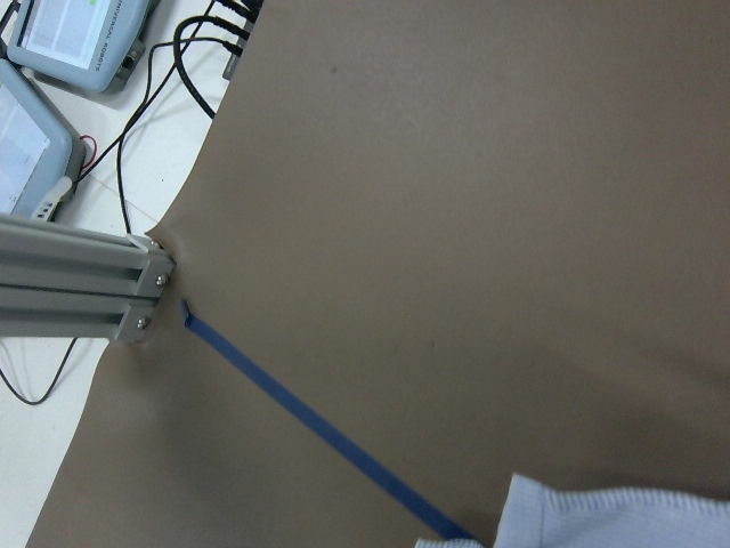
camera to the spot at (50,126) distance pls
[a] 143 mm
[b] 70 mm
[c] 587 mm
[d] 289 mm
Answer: [c]
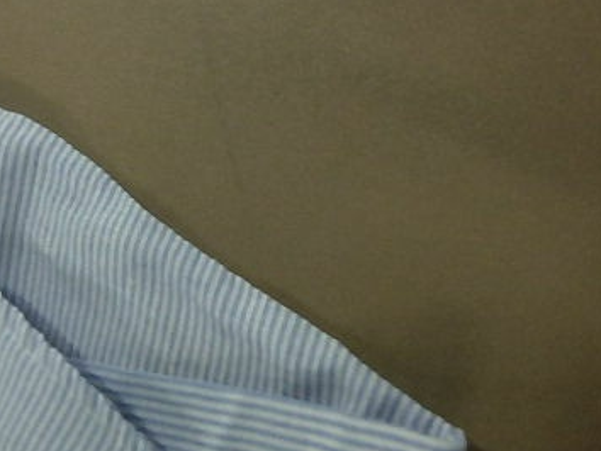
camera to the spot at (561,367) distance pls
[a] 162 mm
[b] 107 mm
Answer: [a]
